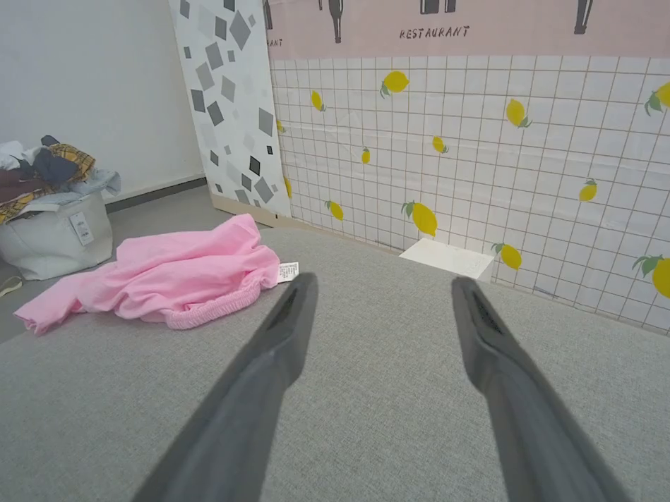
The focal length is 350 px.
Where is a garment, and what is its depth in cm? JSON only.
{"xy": [166, 278], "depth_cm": 35.4}
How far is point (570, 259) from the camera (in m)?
0.82
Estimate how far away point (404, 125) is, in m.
0.93
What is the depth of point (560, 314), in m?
0.37
